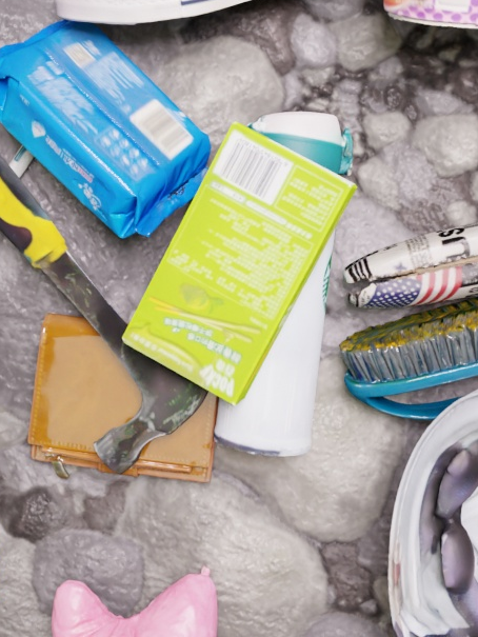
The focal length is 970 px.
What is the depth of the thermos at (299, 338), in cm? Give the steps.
Edge pixels: (305, 111), (264, 455)
Real span across the line of sight ~ 23.2 cm
Span in pixels = sqrt((305 - 264)**2 + (455 - 111)**2) = 346 px
Distance from the camera = focal length * real span / span in pixels = 970 * 23.2 / 346 = 65.0 cm
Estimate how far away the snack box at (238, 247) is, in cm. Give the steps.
Edge pixels: (295, 152), (180, 376)
Real span across the line of sight ~ 15.7 cm
Span in pixels = sqrt((295 - 180)**2 + (376 - 152)**2) = 252 px
Distance from the camera = focal length * real span / span in pixels = 970 * 15.7 / 252 = 60.4 cm
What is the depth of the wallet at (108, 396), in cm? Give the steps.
Edge pixels: (33, 388), (216, 417)
Real span across the line of sight ~ 13.0 cm
Span in pixels = sqrt((216 - 33)**2 + (417 - 388)**2) = 185 px
Distance from the camera = focal length * real span / span in pixels = 970 * 13.0 / 185 = 68.2 cm
